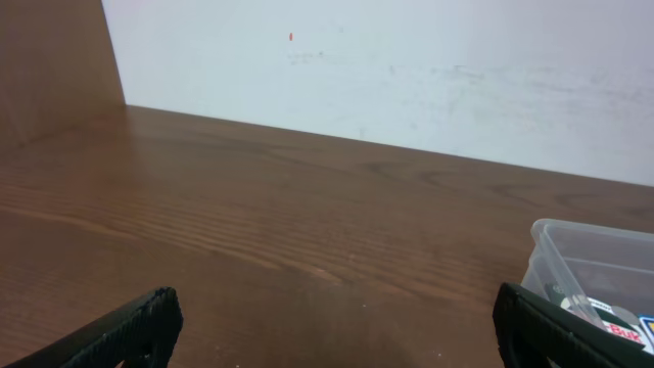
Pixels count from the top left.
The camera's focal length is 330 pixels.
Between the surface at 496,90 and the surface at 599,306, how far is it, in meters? around 0.376 meters
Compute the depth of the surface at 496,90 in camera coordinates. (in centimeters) around 53.8 centimeters
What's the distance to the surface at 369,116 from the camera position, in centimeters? around 60.1 centimeters
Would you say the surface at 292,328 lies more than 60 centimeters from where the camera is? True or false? false
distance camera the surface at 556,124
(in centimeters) around 54.7 centimeters
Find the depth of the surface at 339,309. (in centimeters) around 29.7 centimeters
